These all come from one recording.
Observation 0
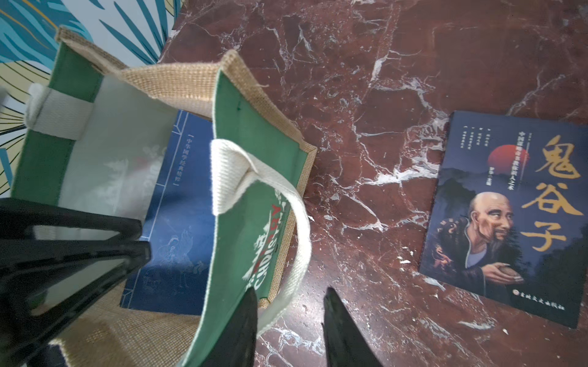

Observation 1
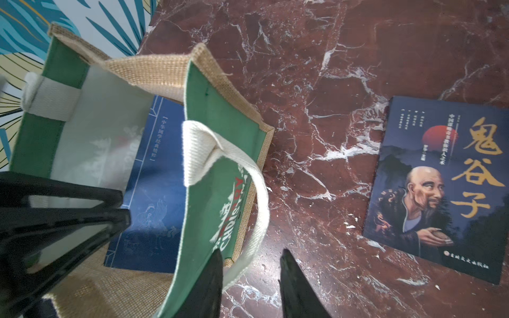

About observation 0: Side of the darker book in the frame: right.
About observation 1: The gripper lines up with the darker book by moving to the right.
